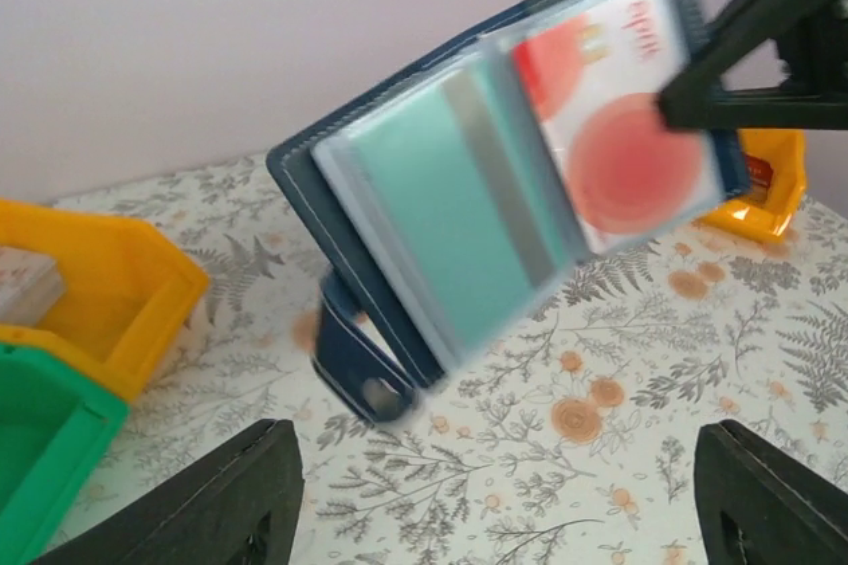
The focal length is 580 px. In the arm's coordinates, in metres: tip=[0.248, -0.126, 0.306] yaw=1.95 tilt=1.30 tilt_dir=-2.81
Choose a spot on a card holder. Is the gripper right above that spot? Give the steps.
Card holder: pixel (361, 235)
Where the gripper would land: below the picture
Error right in the picture ≈ -0.038 m
Error up in the picture ≈ 0.088 m
Picture right, in the arm's axes = (cos(yaw), sin(yaw)) = (cos(1.95), sin(1.95)) = (-0.370, 0.929)
Picture up, in the arm's axes = (-sin(yaw), cos(yaw)) = (-0.929, -0.370)
Move = error right × picture right + error up × picture up = -0.038 × (-0.370, 0.929) + 0.088 × (-0.929, -0.370) = (-0.068, -0.068) m
New position = tip + move = (0.248, -0.126) + (-0.068, -0.068) = (0.180, -0.194) m
Length of the move = √((-0.068)² + (-0.068)²) = 0.096 m
Lined up (within 0.02 m)? 0.096 ≥ 0.02, so no
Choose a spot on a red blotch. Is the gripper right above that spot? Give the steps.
Red blotch: pixel (621, 122)
Where the gripper would land: below the picture
Error right in the picture ≈ 0.047 m
Error up in the picture ≈ 0.136 m
Picture right, in the arm's axes = (cos(yaw), sin(yaw)) = (cos(1.95), sin(1.95)) = (-0.370, 0.929)
Picture up, in the arm's axes = (-sin(yaw), cos(yaw)) = (-0.929, -0.370)
Move = error right × picture right + error up × picture up = 0.047 × (-0.370, 0.929) + 0.136 × (-0.929, -0.370) = (-0.144, -0.007) m
New position = tip + move = (0.248, -0.126) + (-0.144, -0.007) = (0.104, -0.133) m
Length of the move = √((-0.144)² + (-0.007)²) = 0.144 m
Lined up (within 0.02 m)? 0.144 ≥ 0.02, so no
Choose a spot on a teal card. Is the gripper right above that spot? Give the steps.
Teal card: pixel (448, 210)
Where the gripper would land: below the picture
Error right in the picture ≈ -0.012 m
Error up in the picture ≈ 0.100 m
Picture right, in the arm's axes = (cos(yaw), sin(yaw)) = (cos(1.95), sin(1.95)) = (-0.370, 0.929)
Picture up, in the arm's axes = (-sin(yaw), cos(yaw)) = (-0.929, -0.370)
Move = error right × picture right + error up × picture up = -0.012 × (-0.370, 0.929) + 0.100 × (-0.929, -0.370) = (-0.088, -0.048) m
New position = tip + move = (0.248, -0.126) + (-0.088, -0.048) = (0.160, -0.174) m
Length of the move = √((-0.088)² + (-0.048)²) = 0.100 m
Lined up (within 0.02 m)? 0.100 ≥ 0.02, so no
